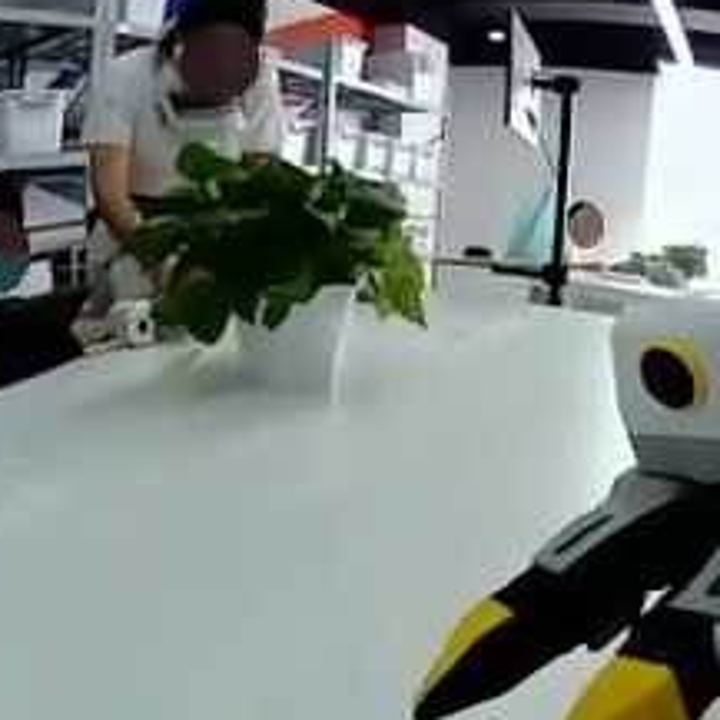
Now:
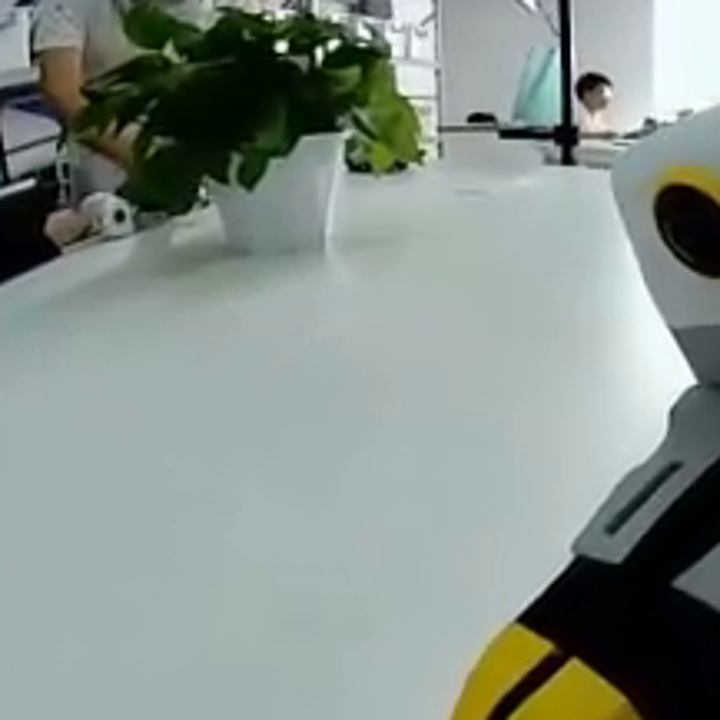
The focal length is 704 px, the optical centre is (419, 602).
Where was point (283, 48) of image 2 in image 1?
[313, 203]
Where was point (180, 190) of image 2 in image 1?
[209, 322]
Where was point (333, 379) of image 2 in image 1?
[346, 526]
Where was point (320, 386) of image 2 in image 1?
[335, 531]
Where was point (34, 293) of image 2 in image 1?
[68, 396]
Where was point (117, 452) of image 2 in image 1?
[171, 571]
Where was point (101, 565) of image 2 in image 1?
[170, 664]
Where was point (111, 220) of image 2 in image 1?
[134, 329]
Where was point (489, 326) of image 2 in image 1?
[473, 486]
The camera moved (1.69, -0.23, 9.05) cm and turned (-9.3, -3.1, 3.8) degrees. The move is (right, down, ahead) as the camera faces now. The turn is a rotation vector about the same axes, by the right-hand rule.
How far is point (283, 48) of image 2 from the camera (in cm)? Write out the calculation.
In image 1: (313, 203)
Lens distortion: too large to triangulate
Depth ≈ 53.0 cm
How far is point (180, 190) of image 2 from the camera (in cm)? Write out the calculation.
In image 1: (209, 322)
Lens distortion: too large to triangulate
Depth ≈ 60.7 cm
